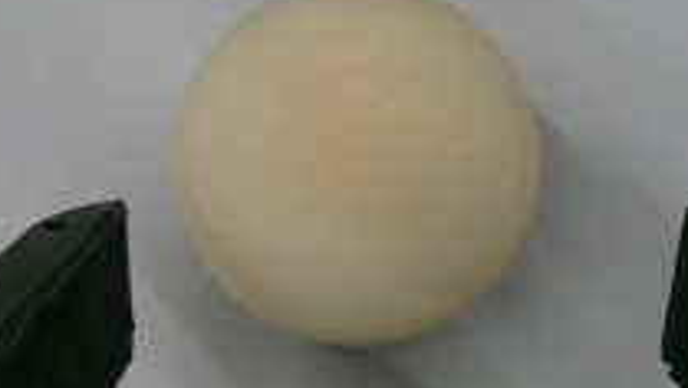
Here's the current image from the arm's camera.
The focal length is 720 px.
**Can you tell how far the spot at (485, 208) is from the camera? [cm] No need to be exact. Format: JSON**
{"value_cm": 12}

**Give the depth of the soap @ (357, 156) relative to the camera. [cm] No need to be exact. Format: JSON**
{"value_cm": 12}

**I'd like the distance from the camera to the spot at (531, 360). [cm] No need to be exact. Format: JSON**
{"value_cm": 14}

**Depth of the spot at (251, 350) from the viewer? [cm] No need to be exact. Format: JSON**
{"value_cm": 14}

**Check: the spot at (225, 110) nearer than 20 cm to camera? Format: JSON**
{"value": true}

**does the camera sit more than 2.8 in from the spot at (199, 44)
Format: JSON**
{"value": true}

